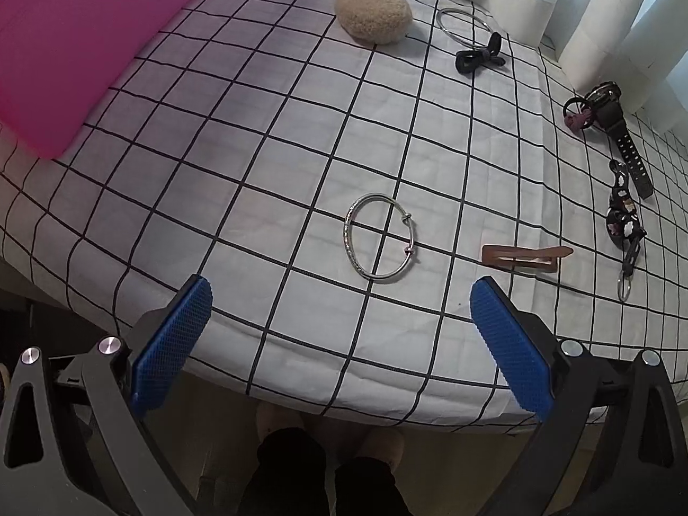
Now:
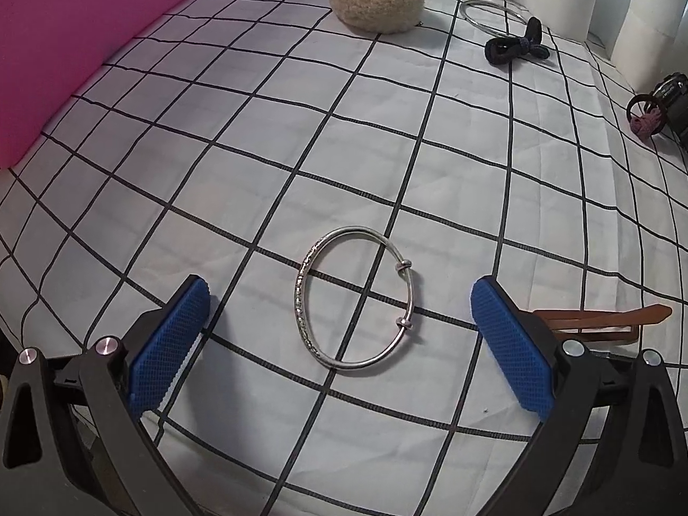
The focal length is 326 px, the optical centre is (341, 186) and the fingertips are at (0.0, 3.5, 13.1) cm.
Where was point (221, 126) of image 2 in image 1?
[269, 122]
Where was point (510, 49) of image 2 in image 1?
[474, 60]
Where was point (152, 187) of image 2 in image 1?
[224, 170]
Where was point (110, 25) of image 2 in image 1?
[142, 22]
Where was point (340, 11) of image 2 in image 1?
[347, 25]
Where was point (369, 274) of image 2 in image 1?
[386, 222]
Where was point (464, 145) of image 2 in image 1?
[439, 139]
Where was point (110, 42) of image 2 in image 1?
[141, 38]
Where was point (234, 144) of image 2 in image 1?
[284, 136]
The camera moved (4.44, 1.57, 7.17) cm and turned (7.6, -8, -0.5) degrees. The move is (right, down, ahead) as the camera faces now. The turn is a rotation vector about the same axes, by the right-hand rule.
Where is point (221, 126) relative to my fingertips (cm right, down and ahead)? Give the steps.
Match in image 1: (269, 122)
Lens distortion: small
Corrected for the turn = (269, 122) rotated by (-7.6, 8, 0.5) degrees = (317, 167)
Disparity in x = 317 - 221 = 96 px
Pixels from centre = 317 - 341 = -24 px
Depth = (focal length · move right - pixels from centre · move ahead) / disparity = (326 · 4.44 - (-24) · 7.17) / 96 = (1447.44 - (-172.08)) / 96 = 1619.52 / 96 = 16.9 cm
Right of the camera ≈ -6.6 cm
Down from the camera ≈ -3.3 cm
Offset = (right, down, depth) - fingertips = (-6.6, -3.3, 16.9) - (0.0, 3.5, 13.1) = (-6.6, -6.8, 3.8) cm
Would the fingertips close on that exact spot? no
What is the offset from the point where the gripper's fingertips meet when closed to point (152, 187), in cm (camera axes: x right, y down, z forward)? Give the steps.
Match in image 1: (224, 170)
Lens distortion: too large to triangulate
Depth ≈ 13.9 cm
Right of the camera ≈ -9.2 cm
Down from the camera ≈ 0.0 cm
Offset = (right, down, depth) - fingertips = (-9.2, 0.0, 13.9) - (0.0, 3.5, 13.1) = (-9.2, -3.5, 0.8) cm
Would the fingertips close on that exact spot? no
